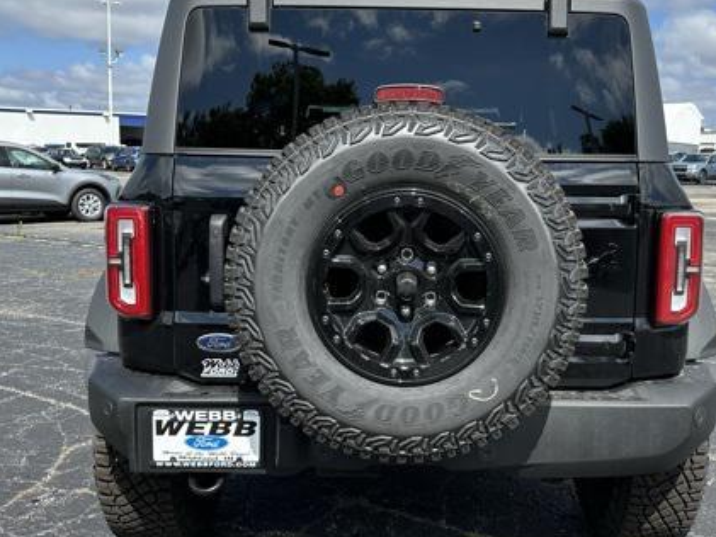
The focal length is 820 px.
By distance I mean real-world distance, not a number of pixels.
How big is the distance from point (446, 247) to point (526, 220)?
0.24m

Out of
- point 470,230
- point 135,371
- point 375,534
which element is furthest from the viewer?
point 375,534

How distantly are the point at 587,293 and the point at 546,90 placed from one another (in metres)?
0.81

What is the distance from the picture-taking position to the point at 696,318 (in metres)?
2.87

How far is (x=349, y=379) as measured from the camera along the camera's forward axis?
2.33 m

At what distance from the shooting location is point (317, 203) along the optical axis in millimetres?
2299

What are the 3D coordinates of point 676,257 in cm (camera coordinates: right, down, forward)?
(103, -4, 260)

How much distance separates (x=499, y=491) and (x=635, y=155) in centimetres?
175

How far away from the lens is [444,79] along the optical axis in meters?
2.90

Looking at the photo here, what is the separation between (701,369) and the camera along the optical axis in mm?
2767

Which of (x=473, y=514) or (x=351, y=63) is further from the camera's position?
(x=473, y=514)

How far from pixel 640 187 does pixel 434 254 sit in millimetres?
826

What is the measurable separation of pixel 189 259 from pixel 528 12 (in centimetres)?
144

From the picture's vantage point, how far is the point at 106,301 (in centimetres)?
304

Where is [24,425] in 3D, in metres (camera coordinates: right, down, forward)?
(-1.79, 0.85, 4.54)

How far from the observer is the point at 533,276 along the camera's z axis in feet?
7.50

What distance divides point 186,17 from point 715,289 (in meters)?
7.67

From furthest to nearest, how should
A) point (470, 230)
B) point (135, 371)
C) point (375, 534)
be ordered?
point (375, 534)
point (135, 371)
point (470, 230)

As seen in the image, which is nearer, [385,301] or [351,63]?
[385,301]

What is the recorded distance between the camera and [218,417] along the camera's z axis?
2578 mm

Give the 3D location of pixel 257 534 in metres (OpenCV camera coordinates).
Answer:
(-0.40, 1.07, 3.33)

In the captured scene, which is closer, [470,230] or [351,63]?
[470,230]

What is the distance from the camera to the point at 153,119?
282 cm
